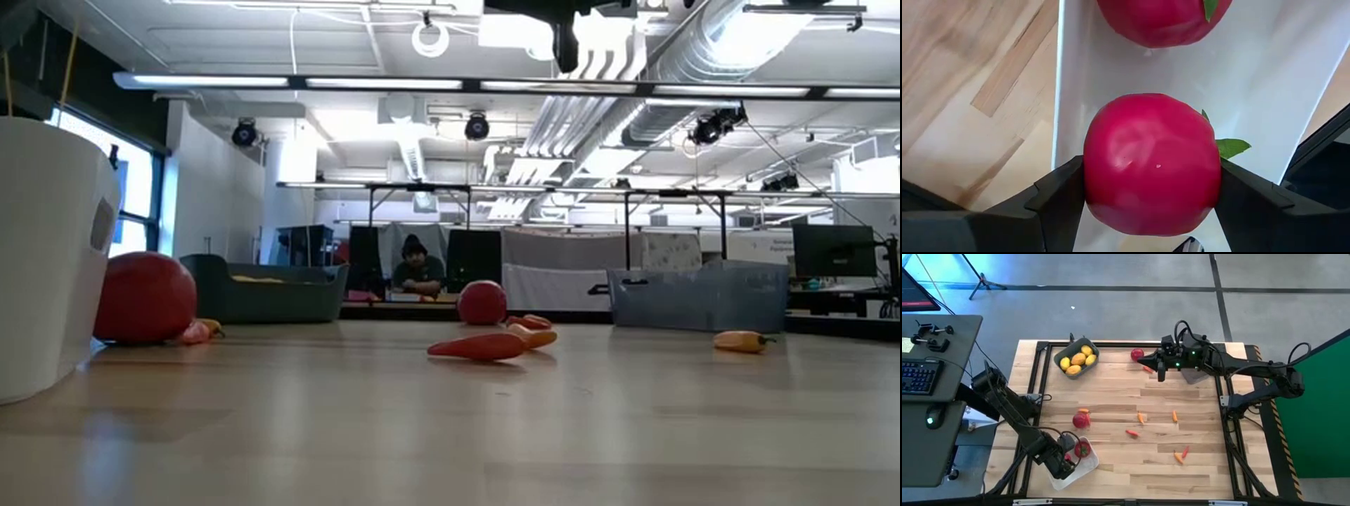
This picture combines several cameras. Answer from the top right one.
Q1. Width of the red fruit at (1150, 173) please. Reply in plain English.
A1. The real width of the red fruit at (1150, 173) is roughly 5.3cm.

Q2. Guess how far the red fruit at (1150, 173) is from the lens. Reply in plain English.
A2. From where the picture was taken, the red fruit at (1150, 173) is about 8.0cm away.

